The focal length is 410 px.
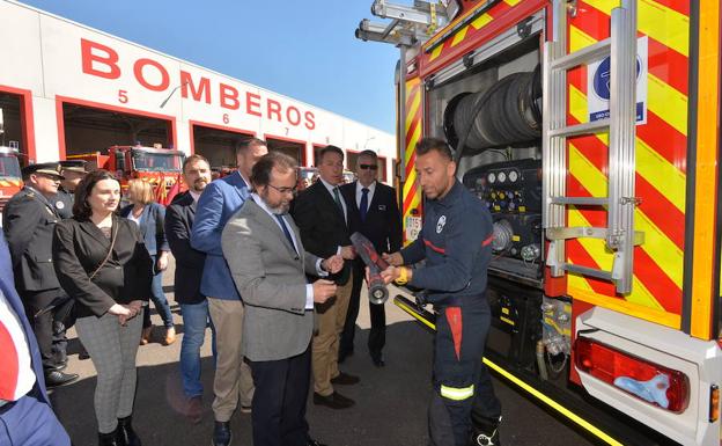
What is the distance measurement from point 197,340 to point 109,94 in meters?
17.1

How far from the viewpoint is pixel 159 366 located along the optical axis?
3883 millimetres

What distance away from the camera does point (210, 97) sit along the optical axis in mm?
20984

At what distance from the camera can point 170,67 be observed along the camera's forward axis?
1889cm

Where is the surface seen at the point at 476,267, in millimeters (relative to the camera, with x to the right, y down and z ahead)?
(588, 225, 2113)

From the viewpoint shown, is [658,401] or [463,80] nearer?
[658,401]

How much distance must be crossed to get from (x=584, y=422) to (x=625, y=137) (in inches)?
48.2

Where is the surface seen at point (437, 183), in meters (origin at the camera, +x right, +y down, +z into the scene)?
(0.40, -0.20, 2.15)

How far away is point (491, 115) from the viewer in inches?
121

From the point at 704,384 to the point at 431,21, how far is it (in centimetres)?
289

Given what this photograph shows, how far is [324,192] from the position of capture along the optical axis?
3.45 meters

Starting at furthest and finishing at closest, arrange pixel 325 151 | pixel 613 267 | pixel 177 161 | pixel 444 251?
pixel 177 161 → pixel 325 151 → pixel 444 251 → pixel 613 267

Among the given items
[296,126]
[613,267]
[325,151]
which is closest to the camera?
[613,267]

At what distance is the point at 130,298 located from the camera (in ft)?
8.50

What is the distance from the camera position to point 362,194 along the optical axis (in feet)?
12.9

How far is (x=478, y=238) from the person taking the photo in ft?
6.68

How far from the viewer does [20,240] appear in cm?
337

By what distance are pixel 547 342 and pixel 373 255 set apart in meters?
0.99

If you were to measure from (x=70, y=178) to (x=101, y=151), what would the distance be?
26749 millimetres

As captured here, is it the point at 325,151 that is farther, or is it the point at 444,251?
the point at 325,151

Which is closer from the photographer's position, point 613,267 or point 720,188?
point 720,188

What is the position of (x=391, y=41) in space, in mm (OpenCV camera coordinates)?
(262, -1551, 3529)

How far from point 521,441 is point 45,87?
58.9 feet
